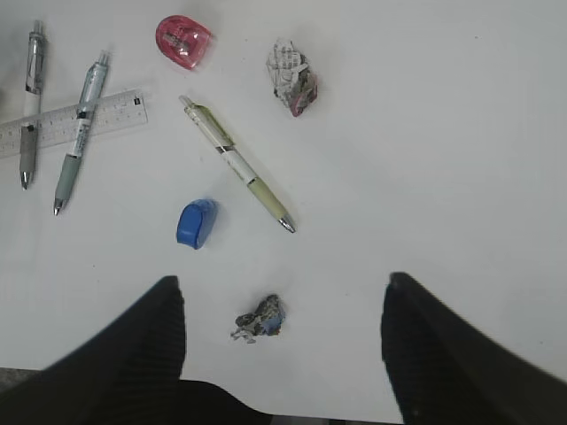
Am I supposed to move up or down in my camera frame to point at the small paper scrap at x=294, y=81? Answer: Move up in the image.
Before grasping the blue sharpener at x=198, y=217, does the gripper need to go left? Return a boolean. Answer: true
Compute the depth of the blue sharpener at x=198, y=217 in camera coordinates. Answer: I'd estimate 33.8 centimetres.
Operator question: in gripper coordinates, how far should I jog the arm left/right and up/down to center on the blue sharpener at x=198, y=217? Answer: Go 6.1 centimetres to the left and 8.2 centimetres down.
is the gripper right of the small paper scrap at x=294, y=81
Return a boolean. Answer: false
